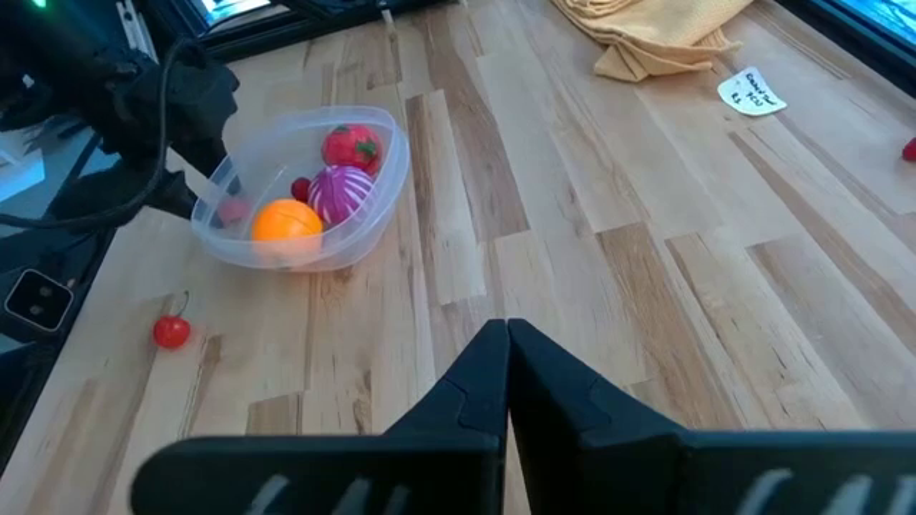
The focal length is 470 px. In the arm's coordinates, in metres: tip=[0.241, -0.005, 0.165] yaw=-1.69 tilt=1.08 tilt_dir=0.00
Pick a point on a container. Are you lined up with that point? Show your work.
Container: at (278, 158)
Where the gripper would land if lowered straight down: (558, 511)
Gap right in the image ~ -0.221 m
Gap up in the image ~ 0.295 m
Image right, in the arm's axes = (cos(yaw), sin(yaw)) = (cos(-1.69), sin(-1.69)) = (-0.119, -0.993)
Image up, in the arm's axes = (-sin(yaw), cos(yaw)) = (0.993, -0.119)
Move = gap right * image right + gap up * image up = -0.221 * (-0.119, -0.993) + 0.295 * (0.993, -0.119) = (0.319, 0.184) m
Target = tip + move = (0.241, -0.005) + (0.319, 0.184) = (0.560, 0.179) m
Distance to move = sqrt(0.319**2 + 0.184**2) = 0.368 m
Lined up (within 0.02 m)? 0.368 >= 0.02, so no
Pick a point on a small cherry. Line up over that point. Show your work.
Small cherry: at (173, 328)
Where the gripper would land if lowered straight down: (558, 511)
Gap right in the image ~ -0.275 m
Gap up in the image ~ 0.131 m
Image right, in the arm's axes = (cos(yaw), sin(yaw)) = (cos(-1.69), sin(-1.69)) = (-0.119, -0.993)
Image up, in the arm's axes = (-sin(yaw), cos(yaw)) = (0.993, -0.119)
Move = gap right * image right + gap up * image up = -0.275 * (-0.119, -0.993) + 0.131 * (0.993, -0.119) = (0.163, 0.257) m
Target = tip + move = (0.241, -0.005) + (0.163, 0.257) = (0.404, 0.252) m
Distance to move = sqrt(0.163**2 + 0.257**2) = 0.304 m
Lined up already (within 0.02 m)? 0.304 >= 0.02, so no
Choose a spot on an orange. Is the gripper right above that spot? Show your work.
Orange: at (288, 221)
Where the gripper would land if lowered straight down: (558, 511)
Gap right in the image ~ -0.170 m
Gap up in the image ~ 0.186 m
Image right, in the arm's axes = (cos(yaw), sin(yaw)) = (cos(-1.69), sin(-1.69)) = (-0.119, -0.993)
Image up, in the arm's axes = (-sin(yaw), cos(yaw)) = (0.993, -0.119)
Move = gap right * image right + gap up * image up = -0.170 * (-0.119, -0.993) + 0.186 * (0.993, -0.119) = (0.205, 0.147) m
Target = tip + move = (0.241, -0.005) + (0.205, 0.147) = (0.446, 0.142) m
Distance to move = sqrt(0.205**2 + 0.147**2) = 0.252 m
Lined up (within 0.02 m)? 0.252 >= 0.02, so no
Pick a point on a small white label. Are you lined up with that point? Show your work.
Small white label: at (746, 92)
Where the gripper would land if lowered straight down: (558, 511)
Gap right in the image ~ 0.207 m
Gap up in the image ~ 0.326 m
Image right, in the arm's axes = (cos(yaw), sin(yaw)) = (cos(-1.69), sin(-1.69)) = (-0.119, -0.993)
Image up, in the arm's axes = (-sin(yaw), cos(yaw)) = (0.993, -0.119)
Move = gap right * image right + gap up * image up = 0.207 * (-0.119, -0.993) + 0.326 * (0.993, -0.119) = (0.299, -0.244) m
Target = tip + move = (0.241, -0.005) + (0.299, -0.244) = (0.540, -0.249) m
Distance to move = sqrt(0.299**2 + (-0.244)**2) = 0.386 m
Lined up (within 0.02 m)? 0.386 >= 0.02, so no
